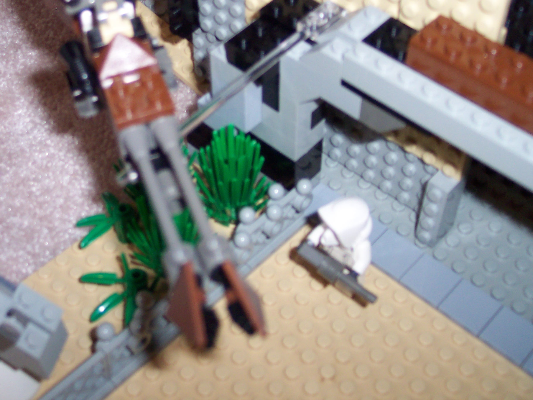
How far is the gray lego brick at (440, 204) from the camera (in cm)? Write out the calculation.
Edge pixels: (448, 176), (427, 245)
Real size ≈ 2.5 cm
Apparent size = √((448 - 427)² + (245 - 176)²) = 72 px
Focal length ≈ 830 px
Depth = focal length × real size / apparent size = 830 × 2.5 / 72 = 28.8 cm
